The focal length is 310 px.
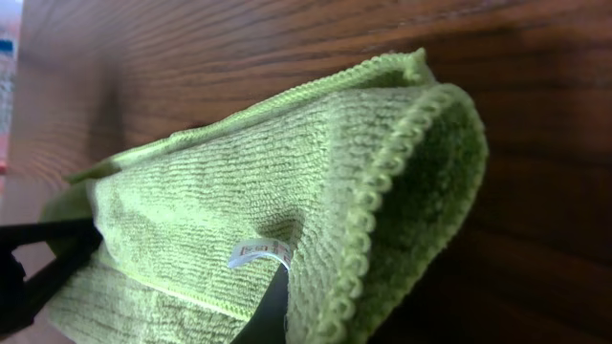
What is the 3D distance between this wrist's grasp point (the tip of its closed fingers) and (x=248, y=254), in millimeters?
26

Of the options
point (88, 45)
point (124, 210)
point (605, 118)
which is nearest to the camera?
point (605, 118)

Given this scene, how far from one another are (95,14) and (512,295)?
37.6 centimetres

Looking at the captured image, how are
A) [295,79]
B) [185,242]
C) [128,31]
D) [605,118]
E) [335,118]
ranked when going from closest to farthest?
[605,118] < [335,118] < [295,79] < [185,242] < [128,31]

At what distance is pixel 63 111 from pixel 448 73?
0.41 metres

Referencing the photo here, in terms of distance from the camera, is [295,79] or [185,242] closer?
[295,79]

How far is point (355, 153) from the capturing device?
73 mm

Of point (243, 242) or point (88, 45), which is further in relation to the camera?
point (88, 45)

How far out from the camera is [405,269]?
0.07 meters

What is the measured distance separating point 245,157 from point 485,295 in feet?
0.28

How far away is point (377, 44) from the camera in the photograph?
94mm

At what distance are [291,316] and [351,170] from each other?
3.4cm

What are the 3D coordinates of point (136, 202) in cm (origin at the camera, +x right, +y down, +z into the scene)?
(-9.1, 1.7, 16.7)

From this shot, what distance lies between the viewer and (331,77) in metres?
0.10

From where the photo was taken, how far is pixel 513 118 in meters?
0.07

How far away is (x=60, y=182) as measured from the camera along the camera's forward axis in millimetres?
329

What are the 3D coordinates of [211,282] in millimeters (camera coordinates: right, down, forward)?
(-38, 47, 130)

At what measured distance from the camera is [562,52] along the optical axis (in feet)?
0.21

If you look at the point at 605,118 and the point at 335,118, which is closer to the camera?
the point at 605,118

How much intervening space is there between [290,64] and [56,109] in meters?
0.39

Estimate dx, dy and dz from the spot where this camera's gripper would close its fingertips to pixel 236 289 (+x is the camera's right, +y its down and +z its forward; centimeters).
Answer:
(-2.6, 1.1, 2.5)

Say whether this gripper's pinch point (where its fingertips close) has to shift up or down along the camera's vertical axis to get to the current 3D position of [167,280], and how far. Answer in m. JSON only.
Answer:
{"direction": "down", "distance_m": 0.019}

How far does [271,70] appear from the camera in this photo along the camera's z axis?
12.4 cm

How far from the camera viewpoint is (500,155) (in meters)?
0.07

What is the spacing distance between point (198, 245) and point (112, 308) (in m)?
0.09

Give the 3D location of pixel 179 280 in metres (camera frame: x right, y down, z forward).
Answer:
(-0.058, 0.051, 0.144)

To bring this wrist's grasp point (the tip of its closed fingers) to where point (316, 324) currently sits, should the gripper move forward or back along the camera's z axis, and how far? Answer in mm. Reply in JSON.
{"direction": "back", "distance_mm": 35}
